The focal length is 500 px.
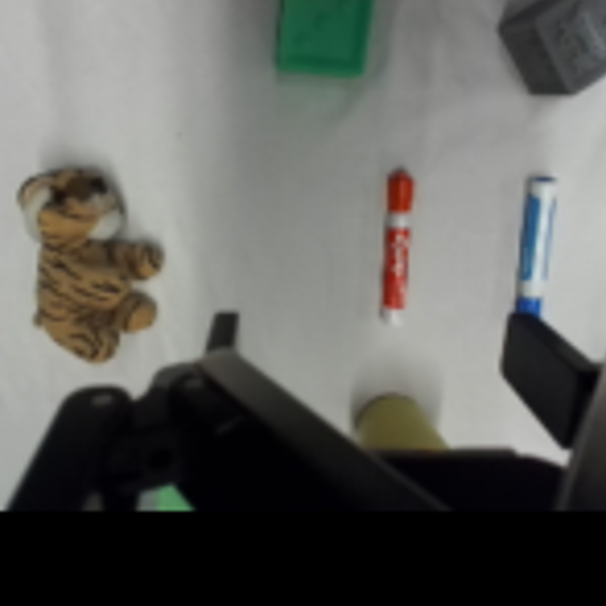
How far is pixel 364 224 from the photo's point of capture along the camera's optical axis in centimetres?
40.4

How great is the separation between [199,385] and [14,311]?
1.231 ft

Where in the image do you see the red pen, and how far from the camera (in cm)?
[397, 241], 40.2 cm

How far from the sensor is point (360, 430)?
1.507 ft

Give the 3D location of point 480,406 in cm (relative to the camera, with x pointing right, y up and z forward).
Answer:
(16.3, -9.5, 48.4)

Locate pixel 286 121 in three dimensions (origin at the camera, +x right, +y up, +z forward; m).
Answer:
(-0.013, 0.138, 0.367)

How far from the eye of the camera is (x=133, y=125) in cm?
35.8

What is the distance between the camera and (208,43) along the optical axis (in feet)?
1.119

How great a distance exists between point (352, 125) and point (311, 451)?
13.10 inches

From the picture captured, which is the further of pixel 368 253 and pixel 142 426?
pixel 368 253

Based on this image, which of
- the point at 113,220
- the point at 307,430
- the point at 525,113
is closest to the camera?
the point at 307,430

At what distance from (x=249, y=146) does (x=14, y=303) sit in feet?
0.777

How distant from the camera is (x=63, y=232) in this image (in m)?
0.339

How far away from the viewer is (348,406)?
1.550 ft

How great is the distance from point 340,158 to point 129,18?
183mm

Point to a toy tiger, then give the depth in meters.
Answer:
[84,265], 0.345 meters

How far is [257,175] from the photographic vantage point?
38.1 cm

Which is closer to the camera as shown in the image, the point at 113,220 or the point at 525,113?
the point at 113,220

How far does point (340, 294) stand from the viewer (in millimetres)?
427
